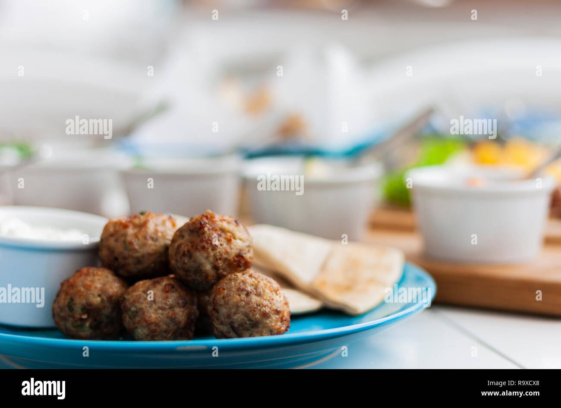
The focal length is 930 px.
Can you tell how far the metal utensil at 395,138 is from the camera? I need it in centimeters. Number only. 67.6
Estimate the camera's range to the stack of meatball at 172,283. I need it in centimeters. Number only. 43.2
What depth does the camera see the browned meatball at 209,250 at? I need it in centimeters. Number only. 43.1
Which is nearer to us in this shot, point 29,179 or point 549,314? point 549,314
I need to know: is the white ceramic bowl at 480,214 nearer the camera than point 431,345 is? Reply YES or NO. NO
